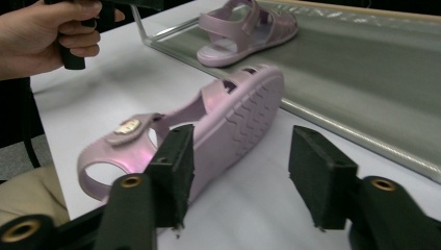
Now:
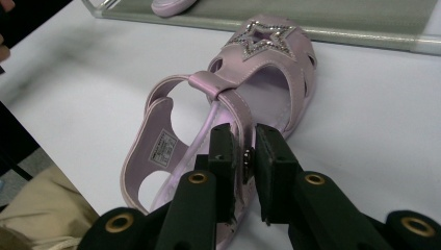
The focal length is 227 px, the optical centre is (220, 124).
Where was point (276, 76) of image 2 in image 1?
hidden
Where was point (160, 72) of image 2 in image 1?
hidden
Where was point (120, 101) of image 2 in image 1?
hidden
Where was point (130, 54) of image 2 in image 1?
[163, 88]
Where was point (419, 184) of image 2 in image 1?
out of view
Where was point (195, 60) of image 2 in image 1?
hidden
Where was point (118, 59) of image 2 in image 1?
[150, 89]
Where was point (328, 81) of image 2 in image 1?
hidden
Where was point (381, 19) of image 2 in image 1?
[406, 137]
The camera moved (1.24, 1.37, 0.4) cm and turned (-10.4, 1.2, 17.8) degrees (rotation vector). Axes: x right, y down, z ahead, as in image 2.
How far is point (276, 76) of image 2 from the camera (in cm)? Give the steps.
In image 1: hidden, so can't triangulate
Estimated depth ≈ 17.6 cm
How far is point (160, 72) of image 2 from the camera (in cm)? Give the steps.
In image 1: hidden, so can't triangulate
Estimated depth ≈ 24.1 cm
